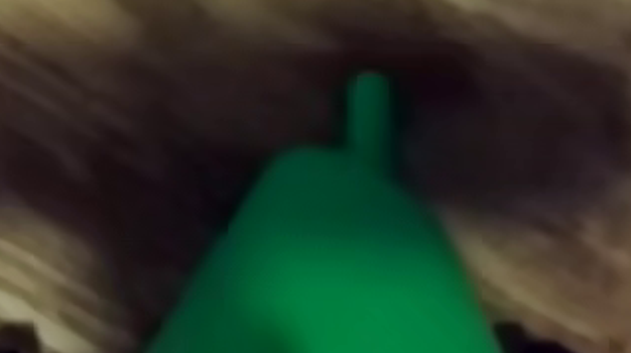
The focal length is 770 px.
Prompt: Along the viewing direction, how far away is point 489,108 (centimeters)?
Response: 15.4 cm

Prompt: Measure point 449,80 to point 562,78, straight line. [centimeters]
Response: 2.4 cm

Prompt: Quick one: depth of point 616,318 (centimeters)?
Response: 16.7 cm

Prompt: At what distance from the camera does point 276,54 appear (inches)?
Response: 5.9 in

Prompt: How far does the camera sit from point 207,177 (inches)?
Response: 6.1 in

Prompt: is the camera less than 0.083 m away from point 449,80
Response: no

